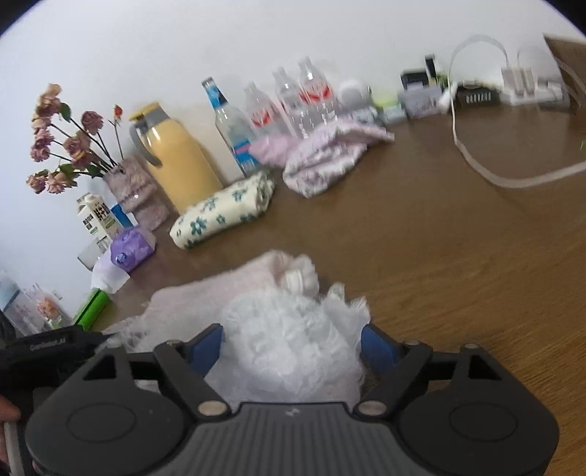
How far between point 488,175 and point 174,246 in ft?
1.805

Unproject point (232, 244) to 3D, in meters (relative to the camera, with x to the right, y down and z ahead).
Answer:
(-0.089, -0.030, 0.392)

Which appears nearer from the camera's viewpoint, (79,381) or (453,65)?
(79,381)

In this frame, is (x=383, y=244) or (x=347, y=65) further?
(x=347, y=65)

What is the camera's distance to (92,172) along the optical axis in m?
0.621

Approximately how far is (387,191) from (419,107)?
15.09 inches

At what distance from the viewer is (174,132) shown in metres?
0.578

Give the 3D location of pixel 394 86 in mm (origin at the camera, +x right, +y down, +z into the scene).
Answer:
(253, -448, 549)

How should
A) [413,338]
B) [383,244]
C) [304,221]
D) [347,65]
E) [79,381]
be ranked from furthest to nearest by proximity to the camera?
[347,65], [304,221], [383,244], [413,338], [79,381]

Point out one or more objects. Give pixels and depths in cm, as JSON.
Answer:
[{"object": "flask", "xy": [176, 161], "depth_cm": 59.3}]

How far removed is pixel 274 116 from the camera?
0.593 metres

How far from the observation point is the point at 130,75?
550 mm

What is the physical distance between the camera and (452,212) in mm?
233

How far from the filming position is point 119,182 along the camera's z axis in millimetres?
658

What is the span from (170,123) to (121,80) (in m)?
0.281

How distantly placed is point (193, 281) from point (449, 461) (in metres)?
0.364

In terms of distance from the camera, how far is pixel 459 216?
8.81 inches

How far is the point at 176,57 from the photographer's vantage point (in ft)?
1.731
